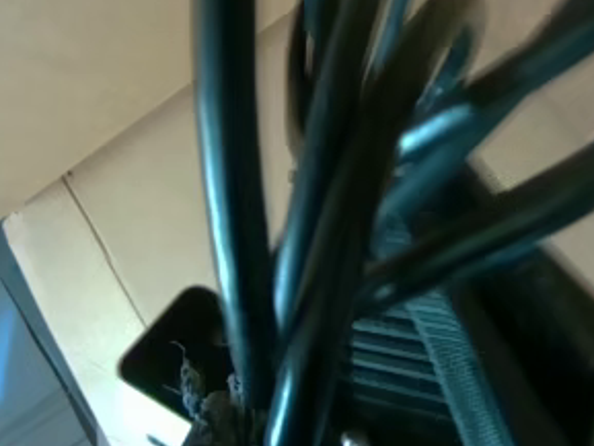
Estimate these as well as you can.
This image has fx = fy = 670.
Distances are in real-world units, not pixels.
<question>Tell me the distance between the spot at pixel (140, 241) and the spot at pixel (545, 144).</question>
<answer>24.1 in</answer>
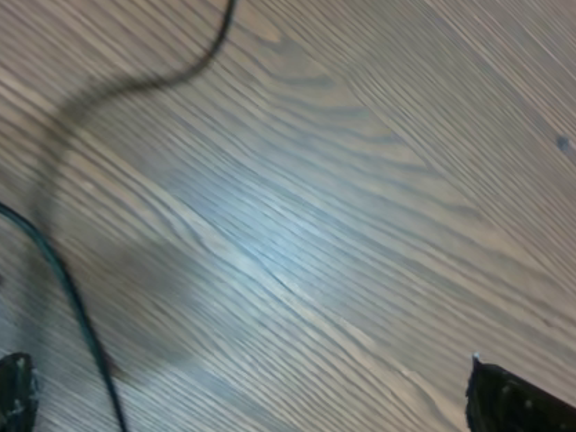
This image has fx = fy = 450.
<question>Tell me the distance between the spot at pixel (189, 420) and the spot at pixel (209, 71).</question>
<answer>8.2 in</answer>
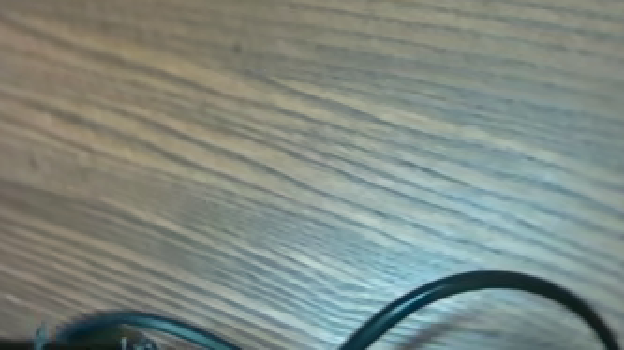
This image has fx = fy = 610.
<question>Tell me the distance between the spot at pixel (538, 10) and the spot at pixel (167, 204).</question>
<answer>6.8 in</answer>
